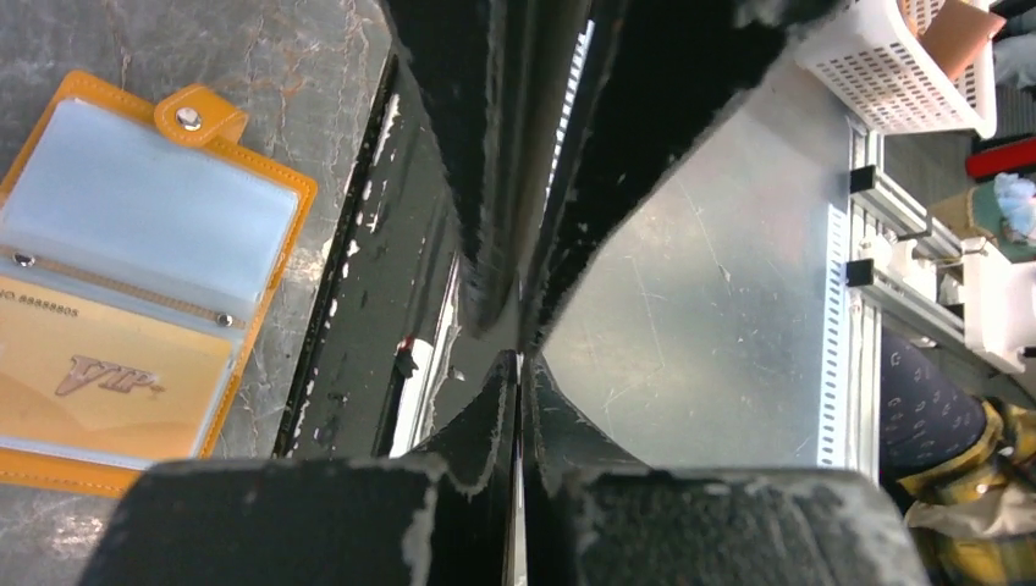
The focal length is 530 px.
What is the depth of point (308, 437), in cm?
25.8
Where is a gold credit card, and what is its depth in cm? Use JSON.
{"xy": [113, 372], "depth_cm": 20.9}
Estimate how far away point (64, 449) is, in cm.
19.9
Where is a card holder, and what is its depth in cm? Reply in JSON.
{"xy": [153, 214], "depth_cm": 22.3}
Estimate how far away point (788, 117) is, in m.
0.540
